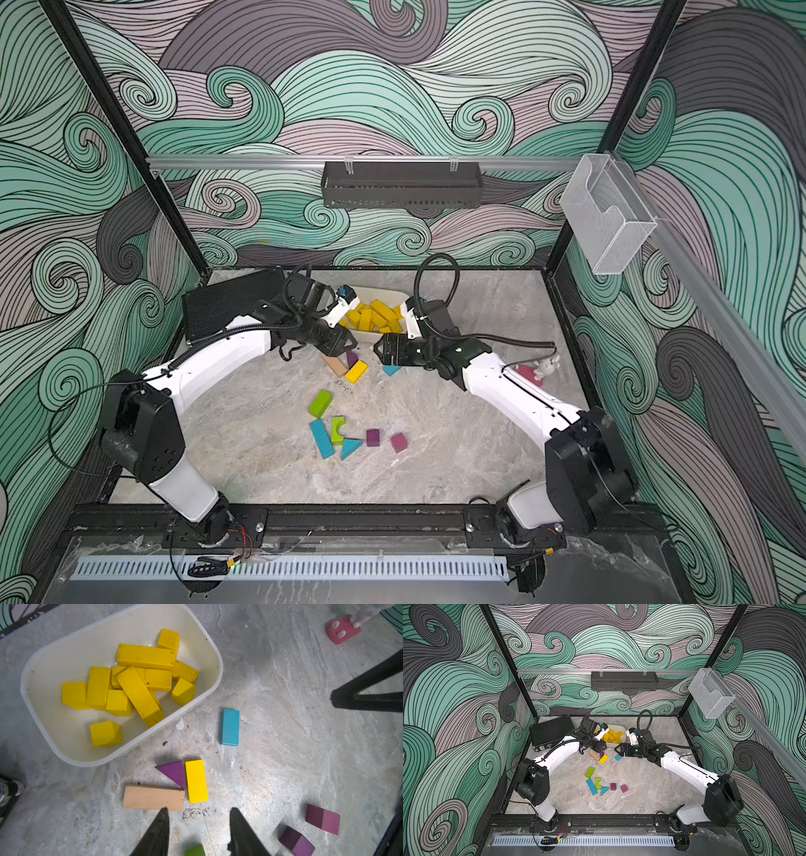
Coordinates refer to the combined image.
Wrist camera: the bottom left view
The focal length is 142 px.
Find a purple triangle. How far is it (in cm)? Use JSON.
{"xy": [173, 773], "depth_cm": 20.9}
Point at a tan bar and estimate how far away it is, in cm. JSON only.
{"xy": [153, 798], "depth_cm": 21.4}
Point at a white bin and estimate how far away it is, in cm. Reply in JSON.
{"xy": [65, 739], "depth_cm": 18.4}
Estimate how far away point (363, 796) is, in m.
0.271
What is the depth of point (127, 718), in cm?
24.2
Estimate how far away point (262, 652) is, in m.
0.298
